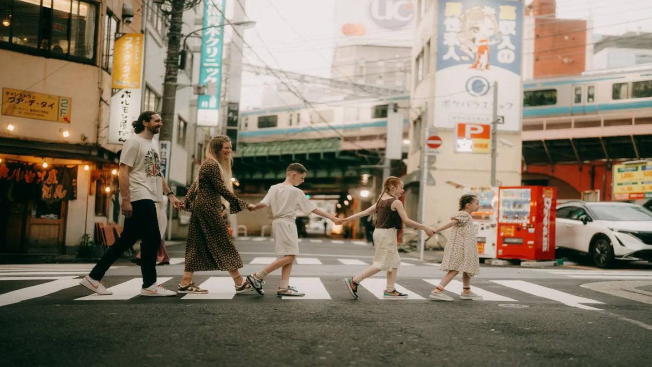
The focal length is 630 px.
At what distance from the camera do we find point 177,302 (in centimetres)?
623

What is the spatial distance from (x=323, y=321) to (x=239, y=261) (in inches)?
73.3

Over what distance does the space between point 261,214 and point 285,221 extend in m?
45.1

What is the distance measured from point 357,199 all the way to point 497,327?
45.3m

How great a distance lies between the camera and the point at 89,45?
16.1 metres

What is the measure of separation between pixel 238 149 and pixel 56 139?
26670 mm

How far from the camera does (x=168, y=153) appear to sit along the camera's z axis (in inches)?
633

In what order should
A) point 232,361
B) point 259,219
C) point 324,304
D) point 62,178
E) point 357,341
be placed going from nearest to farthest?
1. point 232,361
2. point 357,341
3. point 324,304
4. point 62,178
5. point 259,219

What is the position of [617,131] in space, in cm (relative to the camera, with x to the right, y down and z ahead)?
(1308, -233, 2827)

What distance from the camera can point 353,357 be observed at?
12.9 ft

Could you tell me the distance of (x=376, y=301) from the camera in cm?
690

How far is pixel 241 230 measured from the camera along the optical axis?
159ft

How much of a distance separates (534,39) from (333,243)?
1034 inches

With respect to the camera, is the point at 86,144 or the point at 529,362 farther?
the point at 86,144

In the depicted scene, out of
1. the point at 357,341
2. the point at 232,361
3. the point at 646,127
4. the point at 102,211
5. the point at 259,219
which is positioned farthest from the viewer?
the point at 259,219

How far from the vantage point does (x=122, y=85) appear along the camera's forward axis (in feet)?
53.9

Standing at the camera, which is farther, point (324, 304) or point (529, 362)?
point (324, 304)

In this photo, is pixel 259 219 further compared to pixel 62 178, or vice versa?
pixel 259 219

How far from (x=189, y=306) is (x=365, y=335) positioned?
6.67 ft

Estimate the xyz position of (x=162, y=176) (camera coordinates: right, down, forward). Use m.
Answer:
(-1.75, -0.07, 6.74)

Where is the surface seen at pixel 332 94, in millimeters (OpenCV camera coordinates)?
(652, -9177, 64938)

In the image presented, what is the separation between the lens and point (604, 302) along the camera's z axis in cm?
734

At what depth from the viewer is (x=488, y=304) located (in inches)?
267
